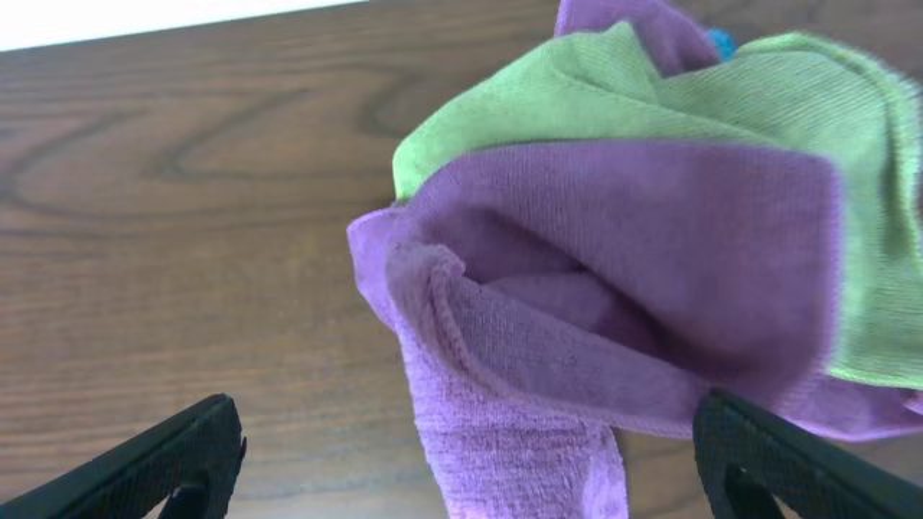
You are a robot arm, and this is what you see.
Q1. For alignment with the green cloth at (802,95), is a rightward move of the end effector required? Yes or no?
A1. Yes.

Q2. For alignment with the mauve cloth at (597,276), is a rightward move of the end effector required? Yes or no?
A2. Yes.

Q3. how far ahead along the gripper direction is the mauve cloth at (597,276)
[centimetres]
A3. 9.8

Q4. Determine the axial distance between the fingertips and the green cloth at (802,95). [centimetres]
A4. 12.9

